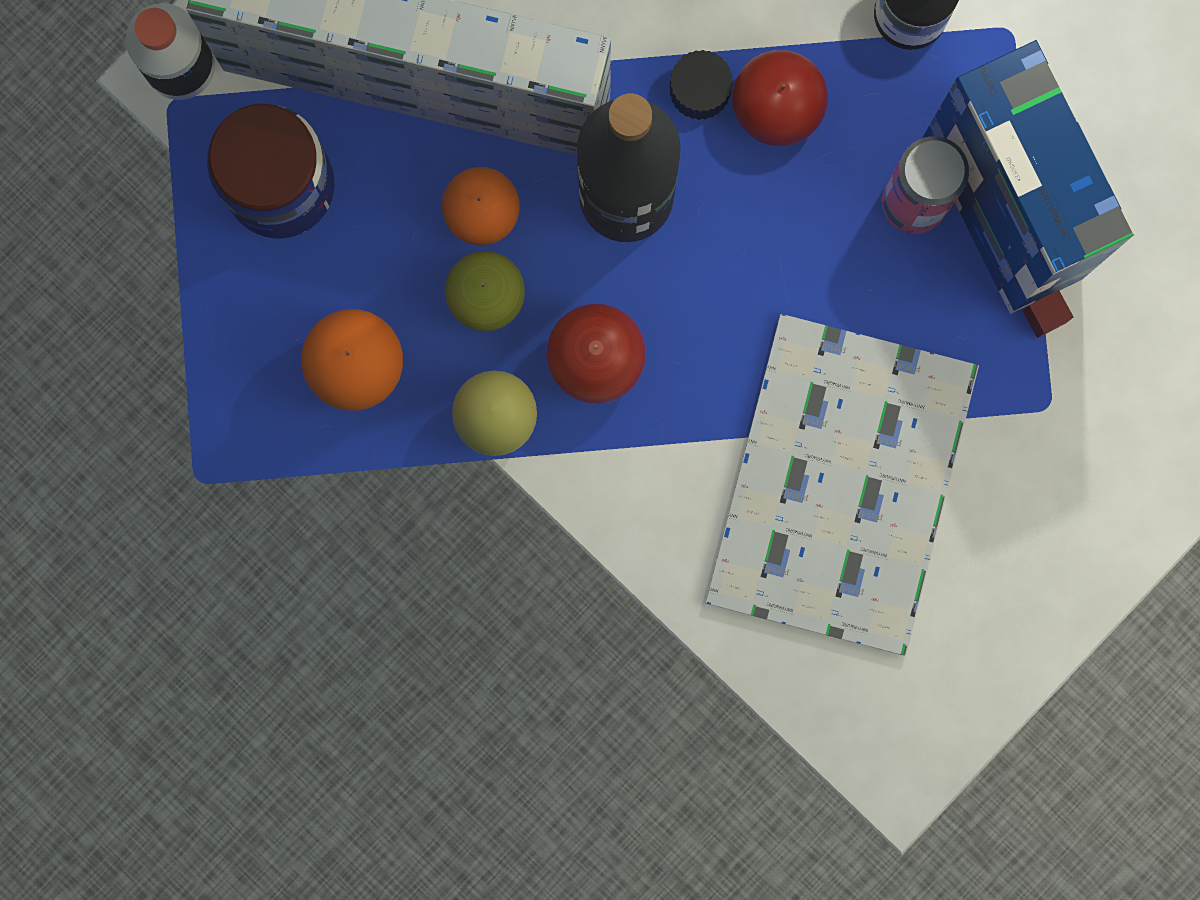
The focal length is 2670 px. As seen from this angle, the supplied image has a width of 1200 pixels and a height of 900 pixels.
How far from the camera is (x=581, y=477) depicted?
83.61 inches

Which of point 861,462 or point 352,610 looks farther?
point 352,610

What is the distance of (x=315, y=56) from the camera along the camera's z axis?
2012 millimetres

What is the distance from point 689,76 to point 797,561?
39.4cm

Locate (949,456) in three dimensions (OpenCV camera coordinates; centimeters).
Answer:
(27.7, 0.5, 211.4)

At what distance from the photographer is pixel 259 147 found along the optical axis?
2026 millimetres

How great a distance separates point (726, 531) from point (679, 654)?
0.67 meters

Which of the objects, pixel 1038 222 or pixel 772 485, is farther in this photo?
pixel 772 485

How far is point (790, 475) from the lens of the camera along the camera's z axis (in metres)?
2.11

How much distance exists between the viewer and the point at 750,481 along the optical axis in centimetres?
211.3

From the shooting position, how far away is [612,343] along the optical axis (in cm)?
206.2

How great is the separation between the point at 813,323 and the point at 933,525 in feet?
0.61

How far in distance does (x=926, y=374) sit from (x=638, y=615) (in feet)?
2.35

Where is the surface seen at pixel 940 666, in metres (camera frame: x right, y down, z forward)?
(0.269, 0.171, 2.110)

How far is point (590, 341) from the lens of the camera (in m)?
2.06

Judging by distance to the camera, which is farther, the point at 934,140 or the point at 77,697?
the point at 77,697

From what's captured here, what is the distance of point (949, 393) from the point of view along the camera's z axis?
2119 mm

